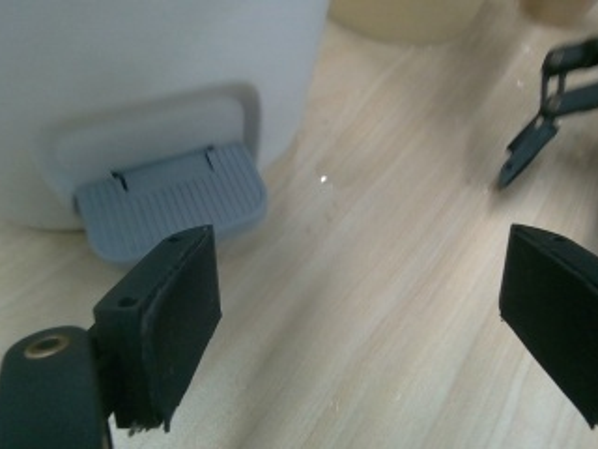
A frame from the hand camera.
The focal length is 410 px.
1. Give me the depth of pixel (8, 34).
approximately 94mm
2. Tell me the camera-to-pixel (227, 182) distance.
approximately 165mm
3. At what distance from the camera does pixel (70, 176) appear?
approximately 147mm
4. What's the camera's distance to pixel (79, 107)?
approximately 119mm
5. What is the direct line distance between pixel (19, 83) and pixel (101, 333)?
approximately 77mm
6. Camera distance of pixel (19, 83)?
approximately 105mm
